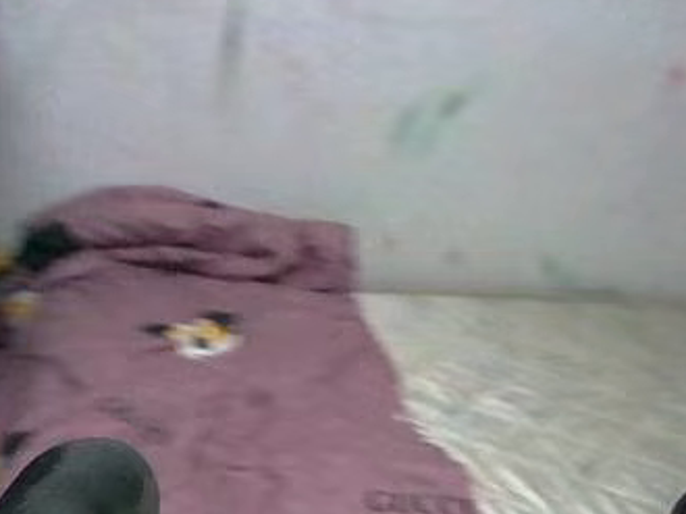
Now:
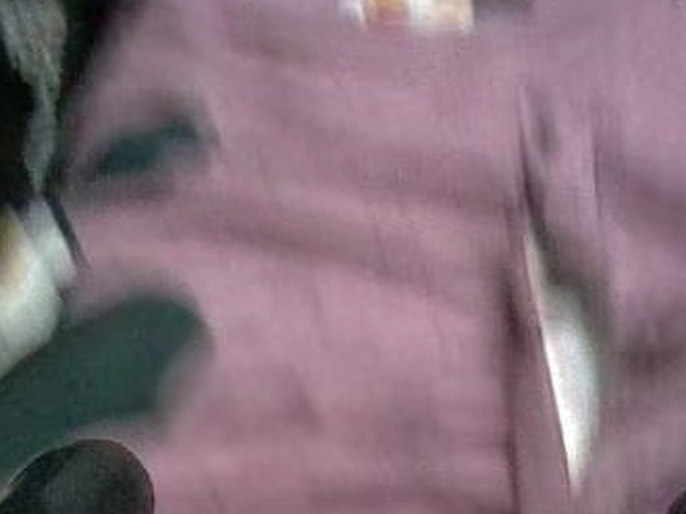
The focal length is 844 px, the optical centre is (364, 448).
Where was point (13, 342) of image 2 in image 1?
out of view
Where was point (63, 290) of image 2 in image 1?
out of view
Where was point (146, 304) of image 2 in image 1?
out of view
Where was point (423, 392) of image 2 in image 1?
out of view
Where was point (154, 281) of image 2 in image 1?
out of view
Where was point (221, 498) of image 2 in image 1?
out of view
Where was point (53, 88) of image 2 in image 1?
out of view
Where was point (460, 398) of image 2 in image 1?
out of view
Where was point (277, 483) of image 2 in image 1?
out of view
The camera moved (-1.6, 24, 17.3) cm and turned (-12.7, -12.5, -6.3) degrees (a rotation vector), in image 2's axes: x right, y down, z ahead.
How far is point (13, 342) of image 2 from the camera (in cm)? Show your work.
Match in image 1: out of view, so can't triangulate
Depth by eye ≈ 24.0 cm
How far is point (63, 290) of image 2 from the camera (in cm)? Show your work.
Match in image 1: out of view, so can't triangulate
Depth by eye ≈ 25.4 cm
